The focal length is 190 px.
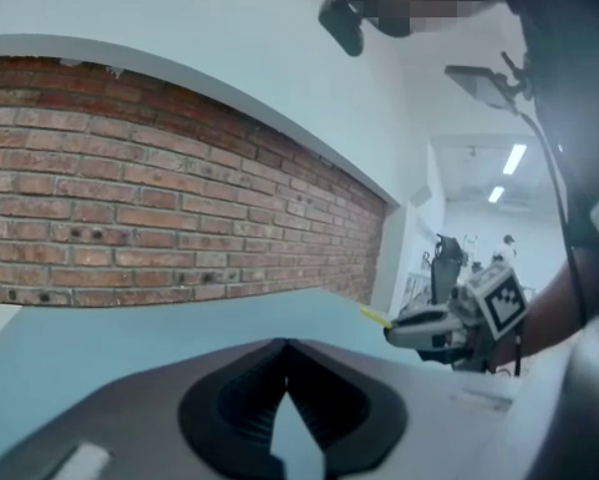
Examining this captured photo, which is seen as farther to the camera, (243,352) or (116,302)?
(116,302)

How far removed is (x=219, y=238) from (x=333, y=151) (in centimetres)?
57.5

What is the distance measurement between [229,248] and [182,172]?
0.937 ft

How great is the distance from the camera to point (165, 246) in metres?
0.460

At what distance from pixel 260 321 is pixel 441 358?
1.482ft

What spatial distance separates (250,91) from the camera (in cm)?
44.5

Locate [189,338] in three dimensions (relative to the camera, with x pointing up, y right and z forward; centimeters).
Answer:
(-22.6, -24.9, 35.7)

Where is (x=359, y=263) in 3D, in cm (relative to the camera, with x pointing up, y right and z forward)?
(-17.0, 43.9, 135.8)

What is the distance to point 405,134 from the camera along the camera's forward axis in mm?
1458

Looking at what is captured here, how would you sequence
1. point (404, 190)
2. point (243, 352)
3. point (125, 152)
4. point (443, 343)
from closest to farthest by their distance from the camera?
point (243, 352)
point (443, 343)
point (125, 152)
point (404, 190)

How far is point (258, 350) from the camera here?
85mm

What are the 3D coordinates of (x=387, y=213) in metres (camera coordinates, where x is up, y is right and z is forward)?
(0.237, 0.789, 1.624)

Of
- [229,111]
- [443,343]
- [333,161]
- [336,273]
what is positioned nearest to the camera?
[443,343]

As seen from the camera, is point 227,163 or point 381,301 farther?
point 381,301

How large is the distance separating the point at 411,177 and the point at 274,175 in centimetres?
137.1

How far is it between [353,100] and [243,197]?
28.72 inches

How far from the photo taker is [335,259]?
1103 millimetres

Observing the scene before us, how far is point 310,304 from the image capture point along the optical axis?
0.721 m

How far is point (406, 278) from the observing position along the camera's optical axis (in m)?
1.751

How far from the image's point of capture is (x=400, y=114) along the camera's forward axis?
134.3 centimetres

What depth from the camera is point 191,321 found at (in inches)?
16.94

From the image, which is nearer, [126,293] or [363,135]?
[126,293]

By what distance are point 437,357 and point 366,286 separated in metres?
1.354
